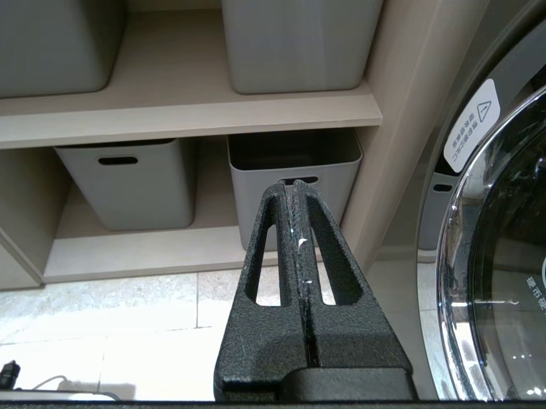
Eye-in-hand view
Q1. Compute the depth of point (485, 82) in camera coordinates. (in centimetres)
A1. It's about 34.4 centimetres away.

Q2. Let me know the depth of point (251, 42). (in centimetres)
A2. Its depth is about 54.2 centimetres.

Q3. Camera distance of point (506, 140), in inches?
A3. About 13.0 inches from the camera.

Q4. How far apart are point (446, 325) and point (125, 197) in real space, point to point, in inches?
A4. 26.1 inches or so.

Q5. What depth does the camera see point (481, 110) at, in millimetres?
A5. Somewhere near 346 millimetres.

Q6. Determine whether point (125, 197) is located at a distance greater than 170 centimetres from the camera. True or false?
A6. false

